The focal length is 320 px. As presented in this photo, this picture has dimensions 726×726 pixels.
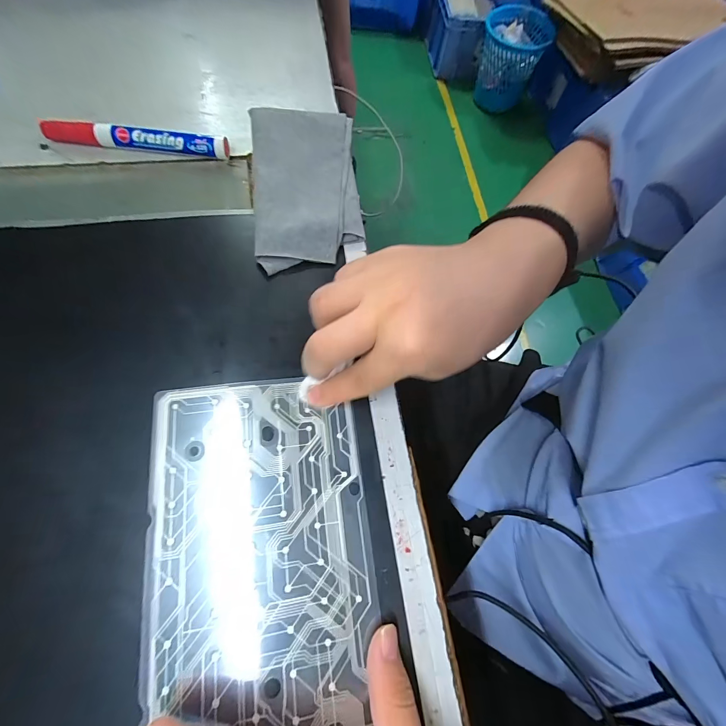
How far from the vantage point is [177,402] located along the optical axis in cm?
20.3

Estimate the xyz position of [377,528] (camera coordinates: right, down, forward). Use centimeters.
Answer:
(0.9, 9.9, 19.4)

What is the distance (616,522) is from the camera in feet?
0.69

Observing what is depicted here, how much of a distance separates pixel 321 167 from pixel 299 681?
1.105 ft

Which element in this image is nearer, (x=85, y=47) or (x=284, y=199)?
(x=284, y=199)

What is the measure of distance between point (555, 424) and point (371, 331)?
254 millimetres

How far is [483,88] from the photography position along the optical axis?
1.64m

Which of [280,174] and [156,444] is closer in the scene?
[156,444]

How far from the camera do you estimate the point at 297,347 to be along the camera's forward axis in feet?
0.75

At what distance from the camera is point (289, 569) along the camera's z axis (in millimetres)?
182

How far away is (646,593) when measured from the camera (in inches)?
8.49

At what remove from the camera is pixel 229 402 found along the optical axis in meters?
0.21

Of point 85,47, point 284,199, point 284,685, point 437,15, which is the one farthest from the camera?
point 437,15

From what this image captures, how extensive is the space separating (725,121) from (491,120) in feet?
6.42

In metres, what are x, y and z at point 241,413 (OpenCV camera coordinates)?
(-0.076, 0.032, 0.204)

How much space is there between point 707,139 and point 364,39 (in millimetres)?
2034

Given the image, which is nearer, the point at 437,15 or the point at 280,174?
the point at 280,174

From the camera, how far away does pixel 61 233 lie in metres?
0.24

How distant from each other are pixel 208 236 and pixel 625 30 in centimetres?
260.8

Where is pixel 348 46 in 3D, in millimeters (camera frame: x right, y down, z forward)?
(-43, -904, 927)

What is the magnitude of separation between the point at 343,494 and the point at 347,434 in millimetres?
36

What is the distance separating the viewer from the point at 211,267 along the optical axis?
10.33 inches

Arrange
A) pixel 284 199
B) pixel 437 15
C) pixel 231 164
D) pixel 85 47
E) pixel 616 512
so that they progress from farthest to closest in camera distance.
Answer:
pixel 437 15 > pixel 85 47 > pixel 231 164 > pixel 284 199 > pixel 616 512
